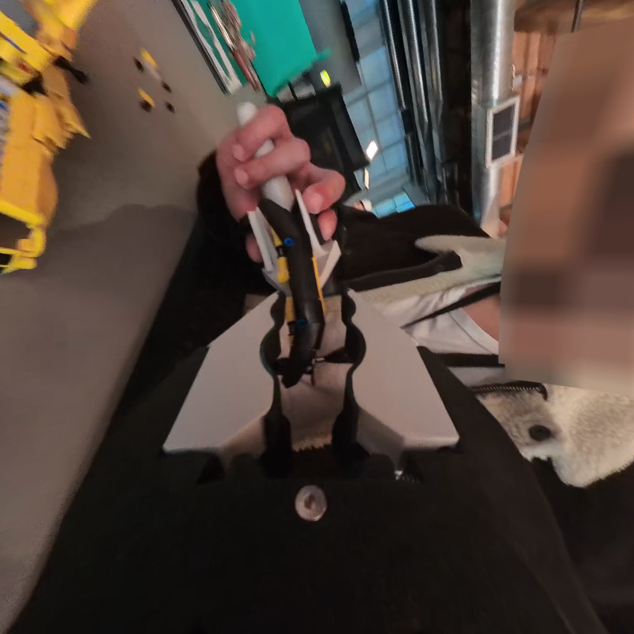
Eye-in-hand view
Work out how far the surface at column 490, row 14 is from the surface at column 385, row 336. In cm, please.
~409.9 centimetres
How far is it from the surface at column 0, row 597 over to the surface at column 108, row 567? In cm, please.
~15.5 centimetres
Estimate depth: the surface at column 108, row 567. In cm, please.
~4.2 centimetres
Between the surface at column 490, row 14 and the surface at column 386, row 452, which is at greater depth?
The surface at column 490, row 14
Which sits further from the lens, the surface at column 598, row 518 or the surface at column 385, row 336?
The surface at column 598, row 518
Depth of the surface at column 0, row 597 from the viewer? In cm, please.
~11.7 centimetres
